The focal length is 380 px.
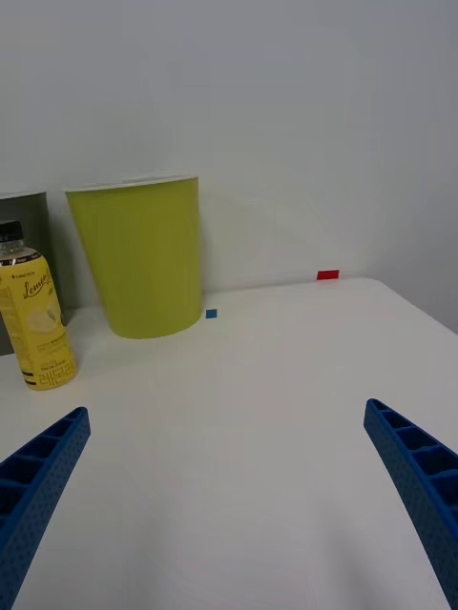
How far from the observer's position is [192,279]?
0.591m

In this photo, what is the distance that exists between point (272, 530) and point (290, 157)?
57.6cm

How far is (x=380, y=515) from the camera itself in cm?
27.5

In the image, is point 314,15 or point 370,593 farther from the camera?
point 314,15

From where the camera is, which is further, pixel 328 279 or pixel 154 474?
pixel 328 279

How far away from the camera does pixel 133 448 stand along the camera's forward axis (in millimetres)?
361

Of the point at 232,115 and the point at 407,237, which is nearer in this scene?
the point at 232,115

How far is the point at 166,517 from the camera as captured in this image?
287mm

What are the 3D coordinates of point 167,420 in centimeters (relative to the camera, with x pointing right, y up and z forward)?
(-6.4, -12.1, 39.4)

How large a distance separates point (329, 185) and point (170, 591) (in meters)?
0.638

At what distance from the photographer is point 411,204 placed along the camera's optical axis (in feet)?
2.320

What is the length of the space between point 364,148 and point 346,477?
22.19 inches

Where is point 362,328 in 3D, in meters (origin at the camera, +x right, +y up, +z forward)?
(0.199, -0.033, 0.553)

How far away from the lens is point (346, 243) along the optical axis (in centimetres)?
73.1

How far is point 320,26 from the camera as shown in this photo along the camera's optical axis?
57.1 centimetres

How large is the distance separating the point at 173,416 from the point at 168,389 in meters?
0.054

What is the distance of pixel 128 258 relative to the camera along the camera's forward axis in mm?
524
